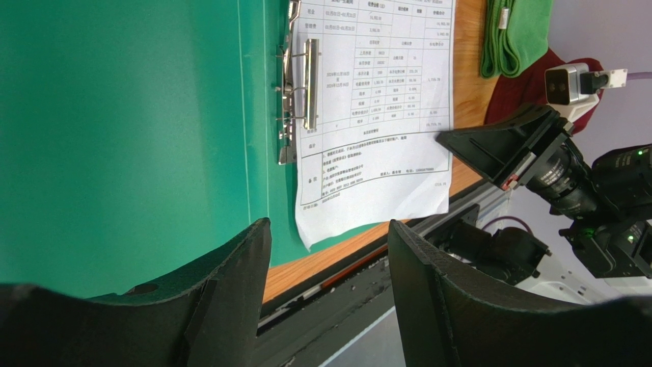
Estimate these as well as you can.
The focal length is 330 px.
Query: Estimate the camera's range to point (8, 274).
Result: 19.0 centimetres.
Query: If you measured from the camera, would point (74, 215) or point (488, 256) be closer?
Result: Point (74, 215).
Query: How far away does point (456, 77) sit from the point where this was shot?
Result: 46.5 centimetres.
Query: Point (76, 173) is how far from the camera?
Result: 19.6 centimetres.
Query: How far is it from point (456, 77) over to point (76, 173)?
Result: 45.0 centimetres.
Query: Please determine how far apart point (488, 256) and point (150, 90) are.
Result: 53.2 centimetres.
Query: Could you estimate how far point (120, 95) is from the camera?
Result: 19.9 centimetres.
